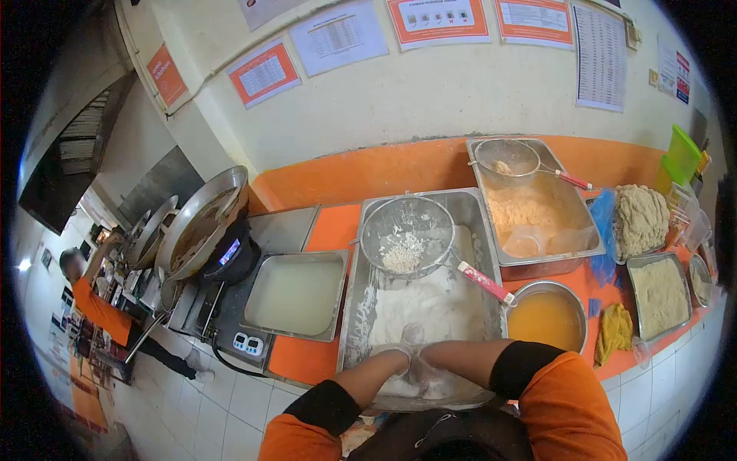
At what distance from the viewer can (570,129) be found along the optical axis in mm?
634

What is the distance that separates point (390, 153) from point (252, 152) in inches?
26.20

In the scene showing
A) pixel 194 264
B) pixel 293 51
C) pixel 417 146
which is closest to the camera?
pixel 194 264

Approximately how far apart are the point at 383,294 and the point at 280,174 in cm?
80.8

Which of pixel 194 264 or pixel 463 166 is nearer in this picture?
pixel 194 264

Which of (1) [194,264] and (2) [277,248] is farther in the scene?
(2) [277,248]

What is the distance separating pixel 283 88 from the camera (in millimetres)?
739

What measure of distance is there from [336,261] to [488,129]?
728 millimetres

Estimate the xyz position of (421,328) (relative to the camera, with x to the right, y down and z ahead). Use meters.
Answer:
(0.114, 0.230, 0.521)

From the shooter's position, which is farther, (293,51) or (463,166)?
(463,166)

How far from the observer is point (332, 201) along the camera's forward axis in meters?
1.16

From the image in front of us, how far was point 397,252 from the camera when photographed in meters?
0.62

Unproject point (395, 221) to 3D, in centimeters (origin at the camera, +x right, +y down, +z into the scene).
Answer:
(6.2, -2.9, 66.4)

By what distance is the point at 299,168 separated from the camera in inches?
41.37

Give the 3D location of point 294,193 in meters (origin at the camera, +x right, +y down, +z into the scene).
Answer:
(-0.414, -0.202, 1.167)

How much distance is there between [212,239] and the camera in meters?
0.56

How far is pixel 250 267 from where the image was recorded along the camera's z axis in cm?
83.6

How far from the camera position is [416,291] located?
0.62m

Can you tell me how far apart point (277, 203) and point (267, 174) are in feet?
0.63

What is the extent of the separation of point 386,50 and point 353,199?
0.70 metres

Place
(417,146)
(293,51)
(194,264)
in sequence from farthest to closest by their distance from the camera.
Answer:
(417,146) → (293,51) → (194,264)

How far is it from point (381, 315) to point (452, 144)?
0.67 m

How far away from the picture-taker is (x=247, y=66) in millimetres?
654
